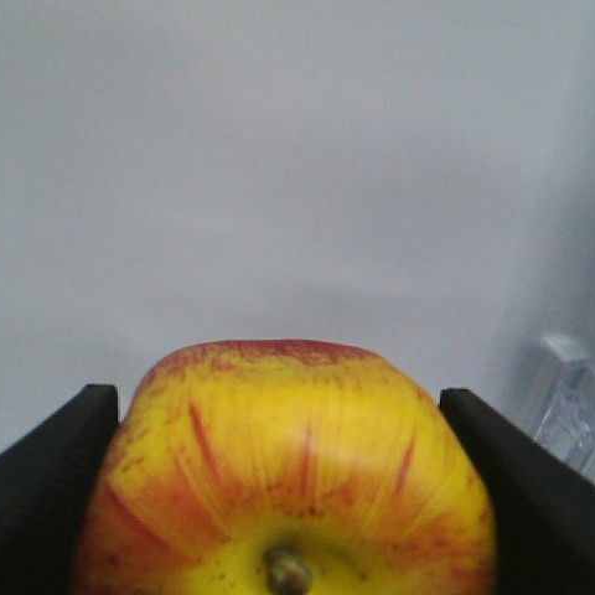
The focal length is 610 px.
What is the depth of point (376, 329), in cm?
20.9
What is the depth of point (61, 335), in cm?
20.9
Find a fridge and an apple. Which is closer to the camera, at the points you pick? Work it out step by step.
Fridge: at (433, 185), depth ≈ 18.8 cm
Apple: at (280, 467), depth ≈ 8.4 cm
Depths: 8.4 < 18.8
Closer to the camera: apple
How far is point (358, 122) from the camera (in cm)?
18.0
